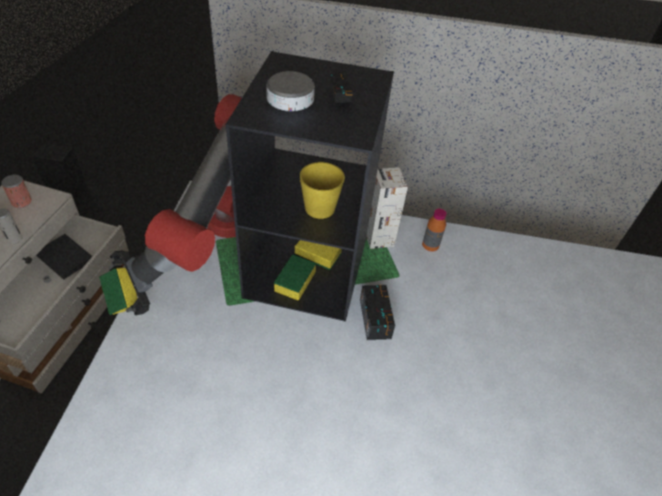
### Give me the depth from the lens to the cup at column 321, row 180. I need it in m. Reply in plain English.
Roughly 1.13 meters from the viewpoint.

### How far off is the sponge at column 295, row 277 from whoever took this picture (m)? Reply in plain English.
About 1.28 meters from the camera.

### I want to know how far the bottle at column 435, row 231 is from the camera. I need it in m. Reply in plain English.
The bottle at column 435, row 231 sits about 1.36 meters away.

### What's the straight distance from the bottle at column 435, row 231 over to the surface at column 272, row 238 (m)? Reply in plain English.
It comes to 0.42 meters.

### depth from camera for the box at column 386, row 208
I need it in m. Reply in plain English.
Close to 1.31 meters.

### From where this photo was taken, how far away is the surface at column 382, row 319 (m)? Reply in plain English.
Depth: 1.19 meters.

